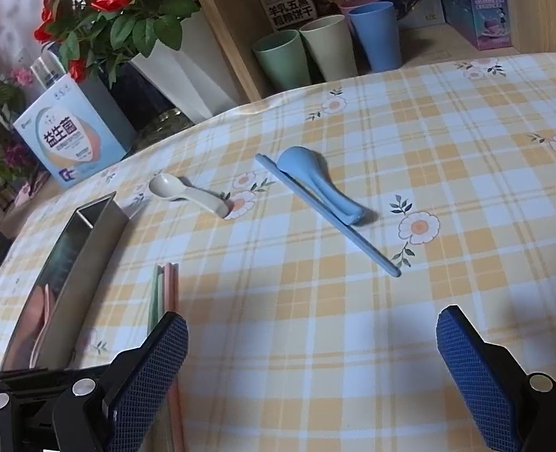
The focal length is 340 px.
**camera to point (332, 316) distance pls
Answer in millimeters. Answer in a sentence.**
Point (332, 316) appears at a camera distance of 210 mm.

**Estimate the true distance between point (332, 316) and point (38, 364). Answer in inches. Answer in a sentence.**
Measured point to point, point (332, 316) and point (38, 364) are 10.8 in apart.

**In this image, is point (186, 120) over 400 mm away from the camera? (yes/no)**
Yes.

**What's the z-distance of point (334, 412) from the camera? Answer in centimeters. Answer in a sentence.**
In camera coordinates, point (334, 412) has a depth of 16.6 cm.

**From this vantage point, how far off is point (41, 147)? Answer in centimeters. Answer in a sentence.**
Point (41, 147) has a depth from the camera of 67.6 cm.

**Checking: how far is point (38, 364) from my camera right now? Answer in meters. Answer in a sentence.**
From the viewpoint of this photo, point (38, 364) is 0.241 m away.

